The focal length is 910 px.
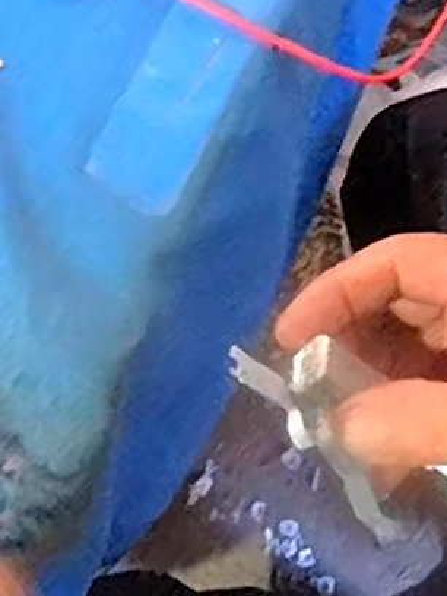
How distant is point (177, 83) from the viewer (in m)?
0.391

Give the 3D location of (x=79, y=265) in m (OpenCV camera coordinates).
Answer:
(-0.059, -0.014, 0.386)

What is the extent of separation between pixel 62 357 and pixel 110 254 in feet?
0.151

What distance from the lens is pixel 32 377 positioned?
1.243ft

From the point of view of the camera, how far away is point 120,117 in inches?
15.42

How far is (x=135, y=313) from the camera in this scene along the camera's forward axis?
1.275ft

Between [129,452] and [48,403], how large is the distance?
124 mm

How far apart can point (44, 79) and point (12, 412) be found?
13.9cm

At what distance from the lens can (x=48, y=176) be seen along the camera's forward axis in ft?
1.268

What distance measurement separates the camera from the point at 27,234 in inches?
15.11

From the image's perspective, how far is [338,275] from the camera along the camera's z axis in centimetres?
29.7

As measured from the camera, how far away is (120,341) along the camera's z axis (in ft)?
1.266

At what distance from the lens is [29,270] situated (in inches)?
15.06

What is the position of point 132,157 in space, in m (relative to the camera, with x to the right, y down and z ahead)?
(-0.038, -0.060, 0.391)

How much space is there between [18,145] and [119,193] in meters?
0.046

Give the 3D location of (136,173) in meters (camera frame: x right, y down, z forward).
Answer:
(-0.037, -0.053, 0.391)

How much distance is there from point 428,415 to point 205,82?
0.611 feet
